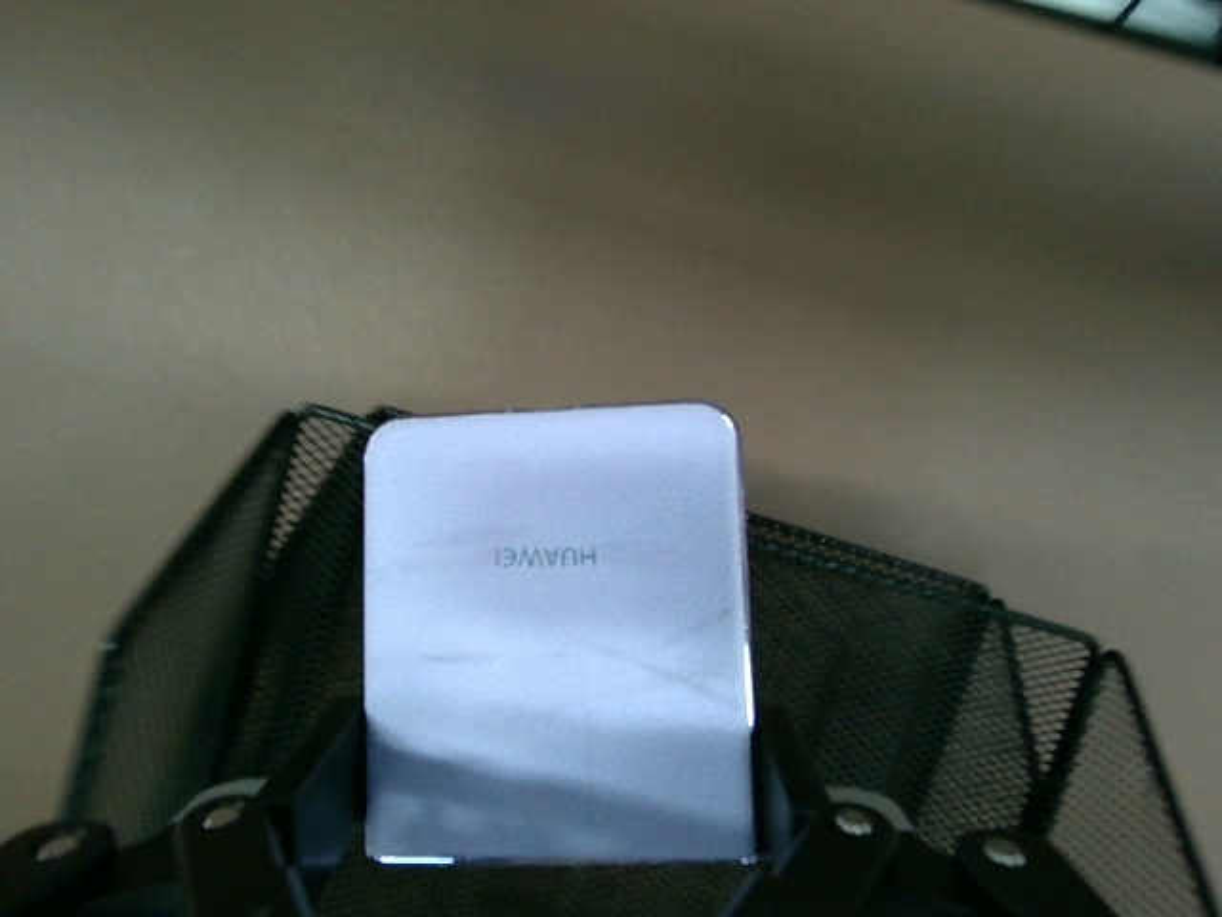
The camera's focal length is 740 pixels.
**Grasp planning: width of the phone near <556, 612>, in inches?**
2.9 inches

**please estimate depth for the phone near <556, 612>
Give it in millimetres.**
138 millimetres

